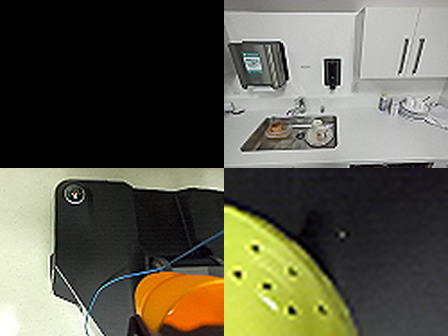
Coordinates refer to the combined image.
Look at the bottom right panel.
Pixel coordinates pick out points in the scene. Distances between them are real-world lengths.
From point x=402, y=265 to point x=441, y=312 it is 5.7 centimeters.
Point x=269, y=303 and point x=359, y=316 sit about 26.3 centimeters from each other.
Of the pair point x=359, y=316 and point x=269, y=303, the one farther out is point x=359, y=316.
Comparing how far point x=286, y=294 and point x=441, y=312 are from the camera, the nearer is point x=286, y=294.
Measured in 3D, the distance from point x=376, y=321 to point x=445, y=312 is 6.6 centimeters.
